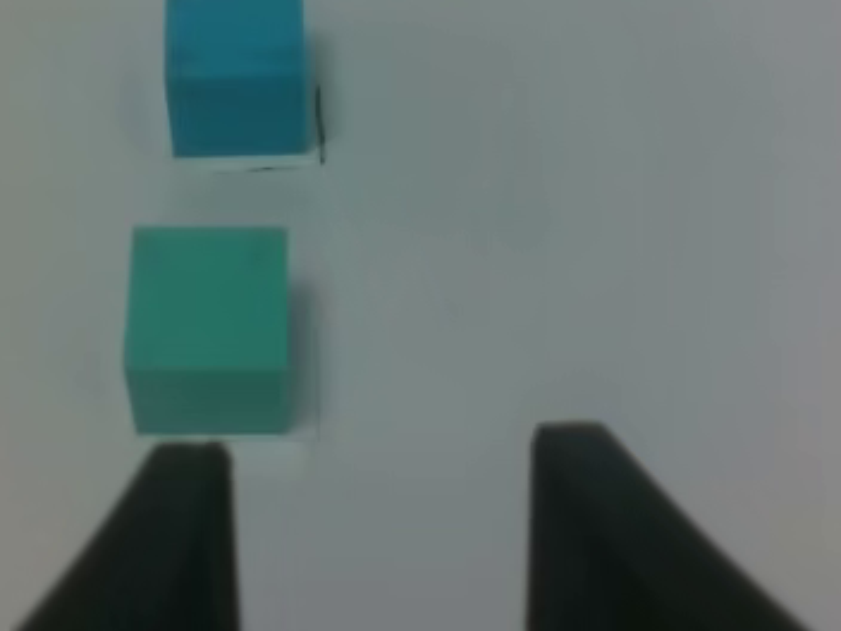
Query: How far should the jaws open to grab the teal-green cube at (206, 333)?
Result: It's about 4.0 cm across.
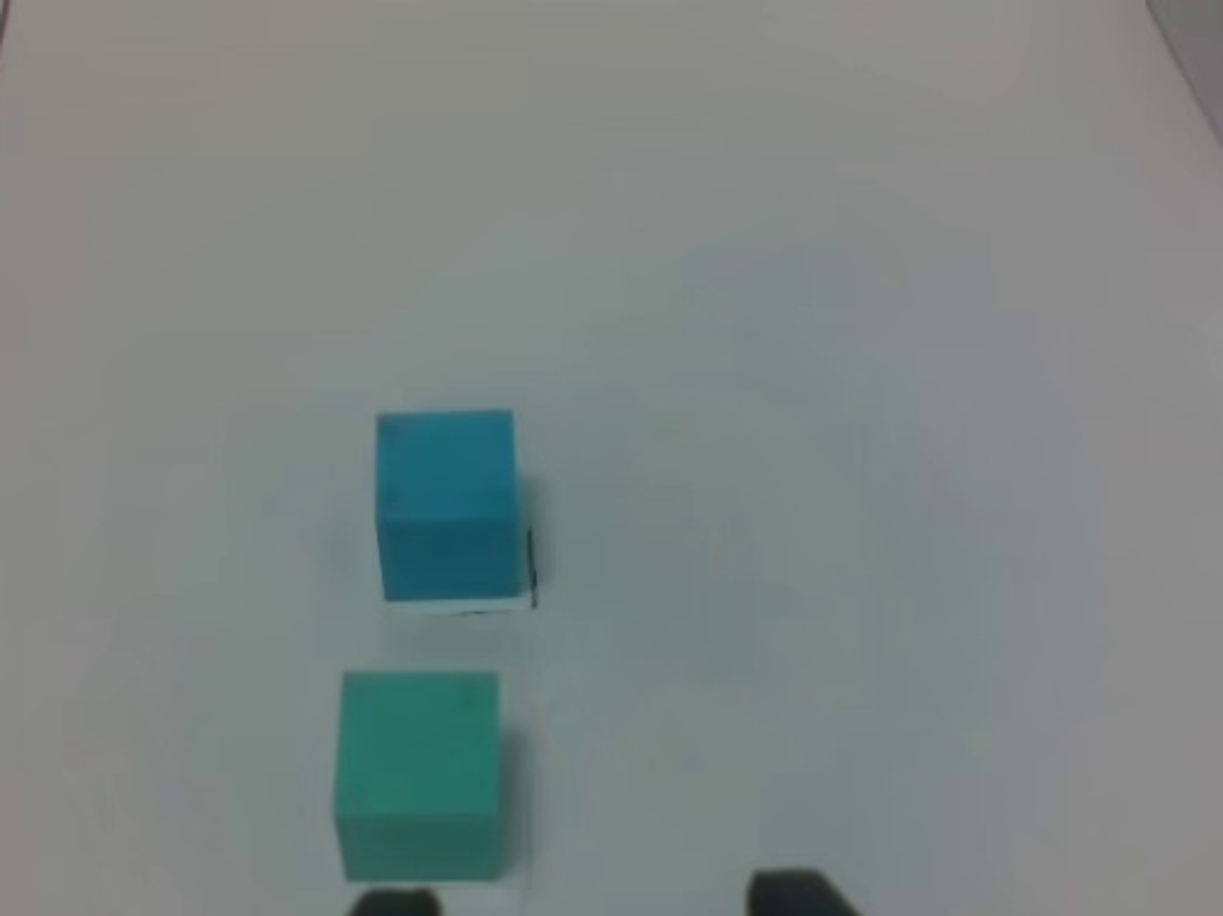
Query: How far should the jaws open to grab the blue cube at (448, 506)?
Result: It's about 3.9 cm across.
